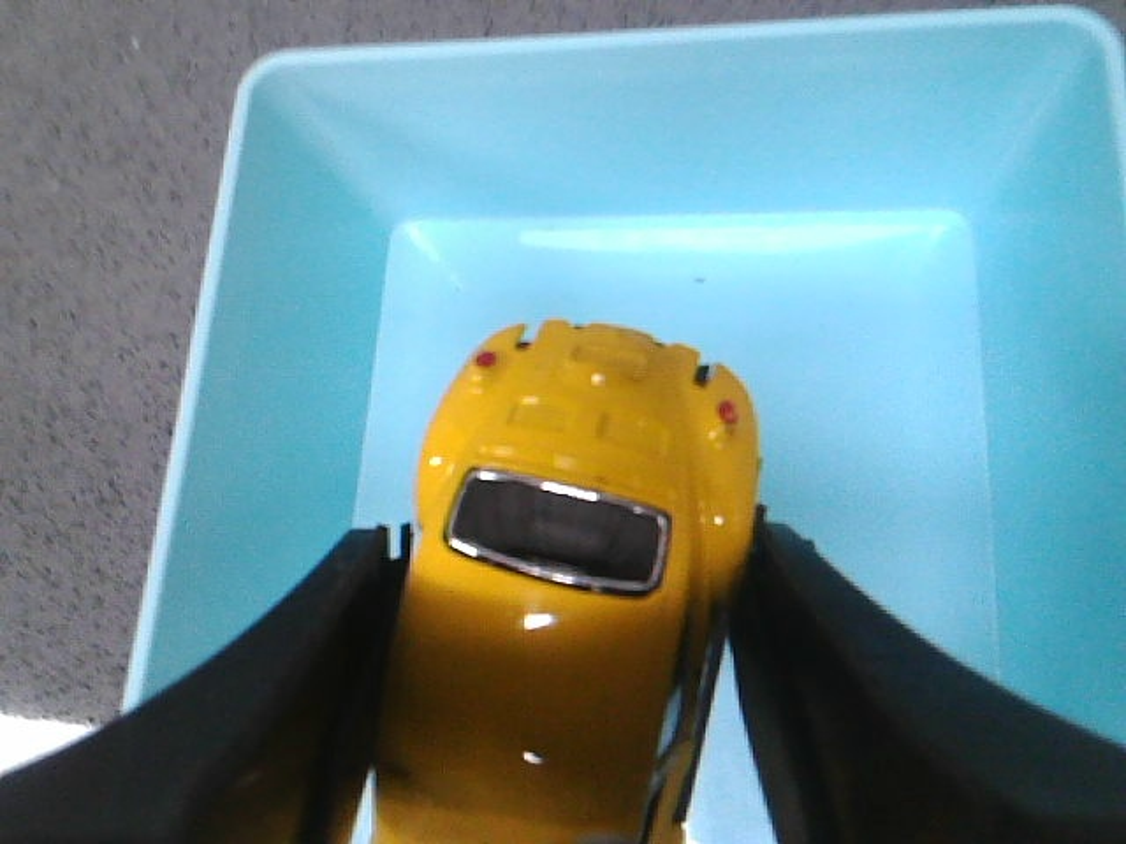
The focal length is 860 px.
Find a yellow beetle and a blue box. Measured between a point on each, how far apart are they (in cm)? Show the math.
Yellow beetle: pixel (563, 686), depth ~ 9.7 cm
Blue box: pixel (298, 229), depth ~ 28.2 cm
Difference in the image plane ~ 12.1 cm
Depth difference = 28.2 - 9.7 = 18.5 cm
Straight-line distance = sqrt(difference in the image plane**2 + depth difference**2) = sqrt(12.1**2 + 18.5**2) = 22.1 cm
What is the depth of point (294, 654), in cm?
8.2
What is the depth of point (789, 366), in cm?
31.1
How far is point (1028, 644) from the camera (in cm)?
26.0
